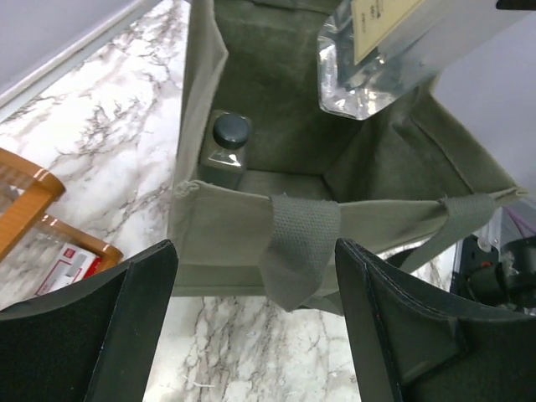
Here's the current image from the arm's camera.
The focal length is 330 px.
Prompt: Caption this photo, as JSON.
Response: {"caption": "A gripper above an open fabric container on a marbled surface"}

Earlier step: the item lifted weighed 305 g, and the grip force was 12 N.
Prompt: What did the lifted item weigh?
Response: 305 g

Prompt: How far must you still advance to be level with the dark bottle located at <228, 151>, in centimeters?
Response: 17.0

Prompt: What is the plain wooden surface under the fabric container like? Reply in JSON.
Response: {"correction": "The surface isn't plain wood; it has a white and grey marble pattern."}

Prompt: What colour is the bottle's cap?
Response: The bottle's cap is black.

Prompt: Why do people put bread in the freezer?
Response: Freezing bread keeps it from going mouldy or stale for much longer.

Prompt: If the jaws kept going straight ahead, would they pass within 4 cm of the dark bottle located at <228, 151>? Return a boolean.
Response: False

